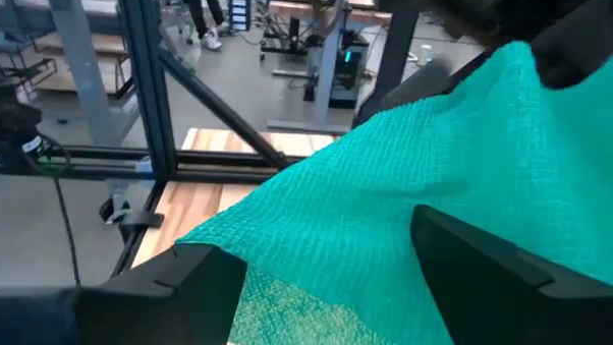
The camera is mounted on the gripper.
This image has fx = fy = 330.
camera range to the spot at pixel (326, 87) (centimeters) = 222.6
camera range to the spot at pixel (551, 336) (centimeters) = 5.6
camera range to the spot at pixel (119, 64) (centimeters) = 146.4
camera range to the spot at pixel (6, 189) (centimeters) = 156.2
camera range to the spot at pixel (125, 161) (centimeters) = 58.4
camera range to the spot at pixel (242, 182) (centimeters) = 59.0
